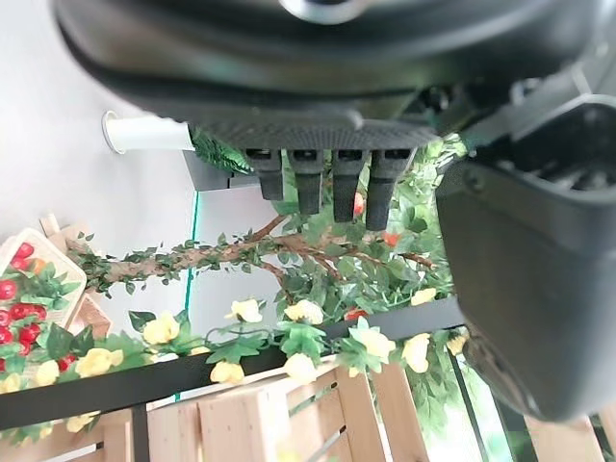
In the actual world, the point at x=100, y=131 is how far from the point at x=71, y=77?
0.259 m
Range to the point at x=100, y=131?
1.503 m
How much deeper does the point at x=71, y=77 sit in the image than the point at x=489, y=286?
1.233 m
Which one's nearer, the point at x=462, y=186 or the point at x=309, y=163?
The point at x=462, y=186
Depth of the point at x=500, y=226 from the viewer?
0.067 m
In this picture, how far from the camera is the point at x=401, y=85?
0.054 m
